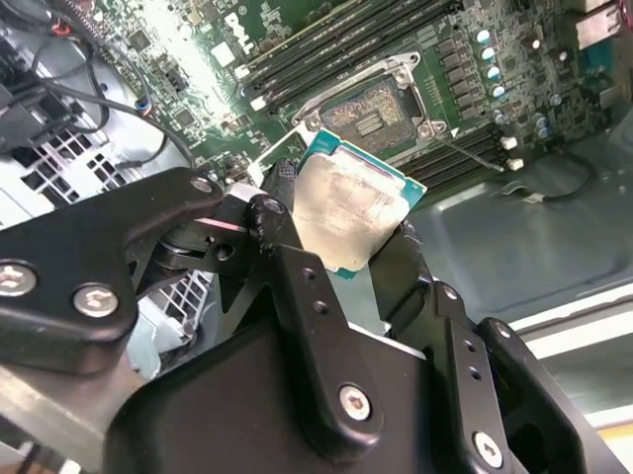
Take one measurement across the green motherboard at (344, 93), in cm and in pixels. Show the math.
Physical size: about 32.8 cm
Opposite edges: (152, 93), (623, 93)
Size in pixels = 623 - 152 = 471 px
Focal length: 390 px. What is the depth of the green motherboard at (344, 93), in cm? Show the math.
Depth = focal length * physical size / size in pixels = 390 * 32.8 / 471 = 27.2 cm
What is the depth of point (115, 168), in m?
0.332
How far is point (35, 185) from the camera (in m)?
0.258
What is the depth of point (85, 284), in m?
0.062
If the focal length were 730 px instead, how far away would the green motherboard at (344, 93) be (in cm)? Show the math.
Depth = focal length * physical size / size in pixels = 730 * 32.8 / 471 = 50.8 cm
